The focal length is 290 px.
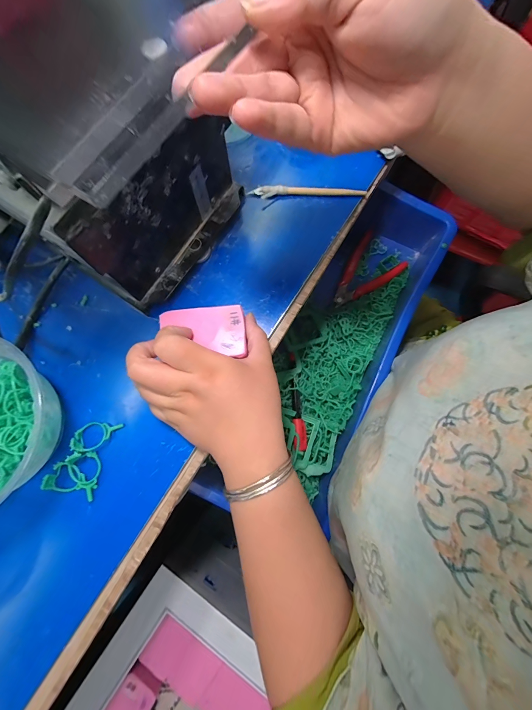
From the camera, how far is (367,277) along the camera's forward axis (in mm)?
427

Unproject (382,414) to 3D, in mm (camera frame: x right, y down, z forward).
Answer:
(107, 55, 271)

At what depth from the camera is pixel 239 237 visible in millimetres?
295

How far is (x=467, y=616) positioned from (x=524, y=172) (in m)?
0.27

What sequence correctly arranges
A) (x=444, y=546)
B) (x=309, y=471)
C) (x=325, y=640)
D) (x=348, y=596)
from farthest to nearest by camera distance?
1. (x=309, y=471)
2. (x=348, y=596)
3. (x=325, y=640)
4. (x=444, y=546)

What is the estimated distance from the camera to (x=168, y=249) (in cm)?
26.1

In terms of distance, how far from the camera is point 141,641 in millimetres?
373

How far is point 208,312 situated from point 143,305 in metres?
0.07

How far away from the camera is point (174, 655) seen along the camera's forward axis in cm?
37.8

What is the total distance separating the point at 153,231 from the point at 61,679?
344mm

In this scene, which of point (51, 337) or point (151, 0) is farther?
point (51, 337)

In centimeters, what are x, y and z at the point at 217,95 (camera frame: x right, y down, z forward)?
(-2.0, -10.8, 12.3)

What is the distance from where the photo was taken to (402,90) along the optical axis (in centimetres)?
14.2

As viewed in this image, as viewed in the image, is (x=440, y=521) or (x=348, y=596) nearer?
(x=440, y=521)

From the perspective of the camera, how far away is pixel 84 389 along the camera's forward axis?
267 mm

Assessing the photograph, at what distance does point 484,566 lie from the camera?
14.1cm

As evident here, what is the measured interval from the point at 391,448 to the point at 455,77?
8.09 inches

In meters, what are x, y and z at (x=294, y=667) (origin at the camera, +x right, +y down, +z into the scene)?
(0.020, 0.219, 0.206)

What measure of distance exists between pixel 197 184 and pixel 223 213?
0.138 feet

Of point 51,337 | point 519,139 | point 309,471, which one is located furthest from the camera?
point 309,471

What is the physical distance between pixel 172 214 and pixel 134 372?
0.434ft

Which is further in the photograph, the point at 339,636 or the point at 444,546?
the point at 339,636

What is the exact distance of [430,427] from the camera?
0.20m
